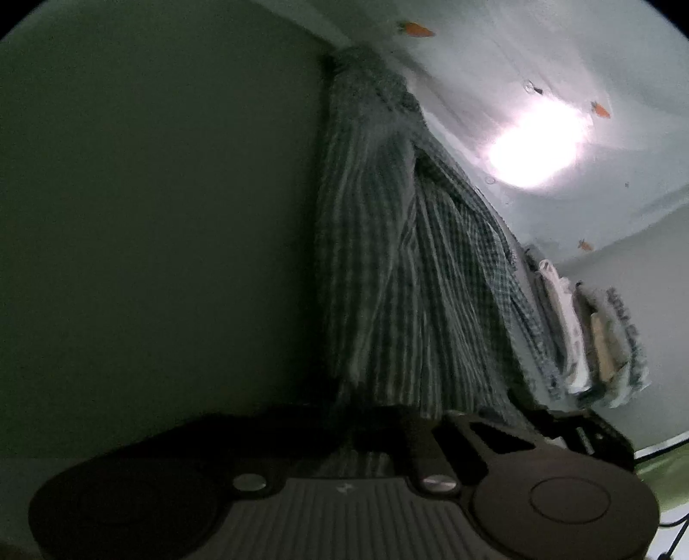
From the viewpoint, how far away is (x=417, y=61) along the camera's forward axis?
0.52 m

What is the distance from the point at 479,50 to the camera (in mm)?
474

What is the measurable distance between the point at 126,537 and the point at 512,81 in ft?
2.73

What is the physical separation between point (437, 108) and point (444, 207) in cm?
38.6

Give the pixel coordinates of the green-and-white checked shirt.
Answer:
[388, 267]

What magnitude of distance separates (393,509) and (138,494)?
0.171 ft

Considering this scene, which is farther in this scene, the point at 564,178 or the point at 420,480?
the point at 564,178

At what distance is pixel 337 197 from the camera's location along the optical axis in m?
0.23

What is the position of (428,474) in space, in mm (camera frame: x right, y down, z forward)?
(18, 36, 63)

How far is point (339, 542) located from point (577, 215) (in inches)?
43.85

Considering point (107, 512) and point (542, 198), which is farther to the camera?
point (542, 198)

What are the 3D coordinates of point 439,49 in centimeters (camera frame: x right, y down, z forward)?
(19.2, -52.3, 48.7)

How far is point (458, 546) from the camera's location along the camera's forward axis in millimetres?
43

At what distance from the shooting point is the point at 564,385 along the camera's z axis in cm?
64.6

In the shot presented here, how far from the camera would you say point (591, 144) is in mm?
598

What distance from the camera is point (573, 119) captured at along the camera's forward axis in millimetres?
556

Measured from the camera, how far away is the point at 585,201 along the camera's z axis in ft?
2.49

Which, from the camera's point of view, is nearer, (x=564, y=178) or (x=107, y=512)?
(x=107, y=512)
